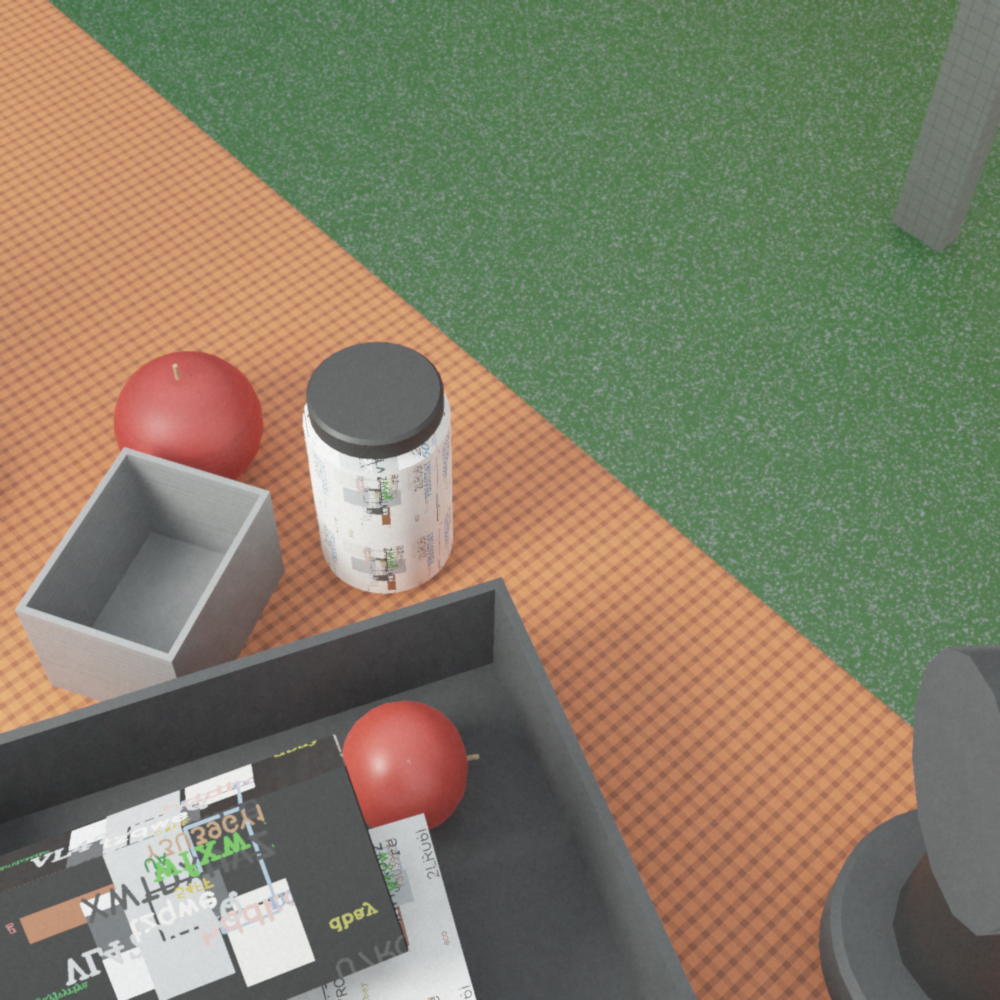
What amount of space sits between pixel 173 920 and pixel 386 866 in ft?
0.34

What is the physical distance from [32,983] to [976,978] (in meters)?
0.38

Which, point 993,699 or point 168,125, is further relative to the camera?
point 168,125

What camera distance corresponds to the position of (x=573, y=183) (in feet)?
7.53

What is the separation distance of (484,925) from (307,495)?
27.9 cm

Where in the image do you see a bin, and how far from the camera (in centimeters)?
[153,579], 78.0 centimeters

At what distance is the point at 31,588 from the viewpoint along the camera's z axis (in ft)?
2.27

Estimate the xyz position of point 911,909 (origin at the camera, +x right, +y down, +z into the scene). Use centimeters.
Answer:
(18.0, 17.9, 60.9)

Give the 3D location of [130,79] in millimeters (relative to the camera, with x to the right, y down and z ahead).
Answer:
(-279, -318, 1055)

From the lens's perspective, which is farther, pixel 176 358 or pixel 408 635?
pixel 176 358

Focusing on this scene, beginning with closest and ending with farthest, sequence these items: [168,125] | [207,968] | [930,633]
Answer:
[207,968] < [168,125] < [930,633]

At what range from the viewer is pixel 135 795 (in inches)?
27.65

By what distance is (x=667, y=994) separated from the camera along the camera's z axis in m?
0.60

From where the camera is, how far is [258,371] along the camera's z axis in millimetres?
879

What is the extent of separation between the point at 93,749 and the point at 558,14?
7.152 feet

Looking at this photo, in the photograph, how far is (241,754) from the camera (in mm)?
717

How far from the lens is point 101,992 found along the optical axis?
546 mm

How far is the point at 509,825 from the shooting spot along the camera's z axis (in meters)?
0.70
